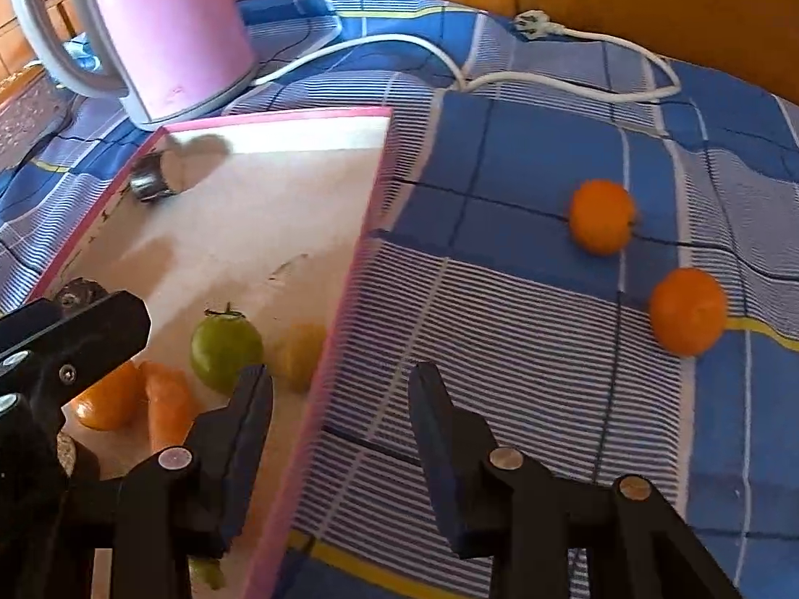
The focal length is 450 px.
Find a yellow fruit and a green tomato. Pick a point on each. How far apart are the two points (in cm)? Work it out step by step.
Yellow fruit: at (301, 353), depth: about 17.2 cm
Green tomato: at (225, 346), depth: about 17.1 cm
Gap across the image: about 3.1 cm
Depth gap = 17.2 - 17.1 = 0.1 cm
Straight-line distance = sqrt(gap across the image^2 + depth gap^2) = sqrt(3.1^2 + 0.1^2) = 3.1 cm
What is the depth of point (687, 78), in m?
0.289
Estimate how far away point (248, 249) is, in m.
0.249
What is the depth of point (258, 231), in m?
0.257
